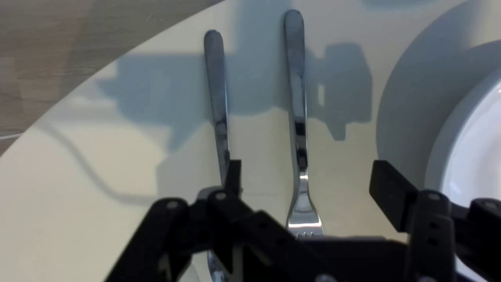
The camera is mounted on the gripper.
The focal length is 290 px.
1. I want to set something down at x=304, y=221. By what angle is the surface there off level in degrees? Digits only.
1
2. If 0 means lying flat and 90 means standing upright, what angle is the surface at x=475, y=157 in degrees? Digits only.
7
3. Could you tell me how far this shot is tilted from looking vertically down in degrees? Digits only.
10
